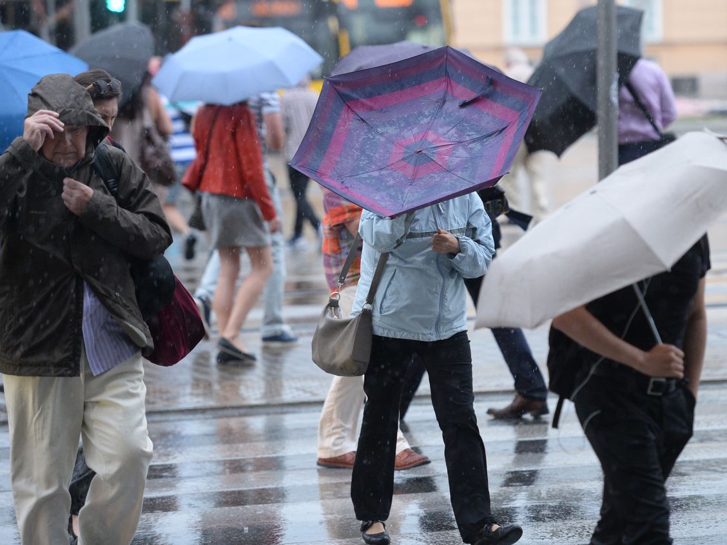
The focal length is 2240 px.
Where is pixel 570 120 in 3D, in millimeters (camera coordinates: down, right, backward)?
(-994, 1347, -14629)

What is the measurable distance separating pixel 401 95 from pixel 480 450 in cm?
140

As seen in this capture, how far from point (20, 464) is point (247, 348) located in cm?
890

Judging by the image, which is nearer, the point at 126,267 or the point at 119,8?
the point at 126,267

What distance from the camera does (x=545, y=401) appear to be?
12.4m

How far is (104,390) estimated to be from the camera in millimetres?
7726

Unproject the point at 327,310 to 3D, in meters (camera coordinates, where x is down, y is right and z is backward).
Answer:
(0.15, -0.15, -9.11)

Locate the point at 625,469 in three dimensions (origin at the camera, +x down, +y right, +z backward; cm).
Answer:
(59, 78, -669)

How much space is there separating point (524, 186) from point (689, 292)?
36164 millimetres

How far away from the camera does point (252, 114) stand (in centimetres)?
1517

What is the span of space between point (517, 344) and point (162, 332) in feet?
14.4

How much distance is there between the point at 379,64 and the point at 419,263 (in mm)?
2491

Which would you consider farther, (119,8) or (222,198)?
(119,8)

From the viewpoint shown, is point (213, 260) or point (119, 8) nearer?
point (213, 260)

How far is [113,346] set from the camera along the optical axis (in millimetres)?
7699

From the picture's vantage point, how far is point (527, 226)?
11.1 metres

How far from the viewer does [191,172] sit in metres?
15.3

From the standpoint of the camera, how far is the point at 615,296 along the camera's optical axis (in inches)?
266

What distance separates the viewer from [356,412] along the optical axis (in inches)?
438

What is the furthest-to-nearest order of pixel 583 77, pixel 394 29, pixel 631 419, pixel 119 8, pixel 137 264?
pixel 394 29
pixel 119 8
pixel 583 77
pixel 137 264
pixel 631 419

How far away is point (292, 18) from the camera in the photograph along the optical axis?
206ft

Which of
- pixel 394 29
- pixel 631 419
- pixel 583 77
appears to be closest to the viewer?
pixel 631 419

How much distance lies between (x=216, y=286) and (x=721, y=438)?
5.13 metres
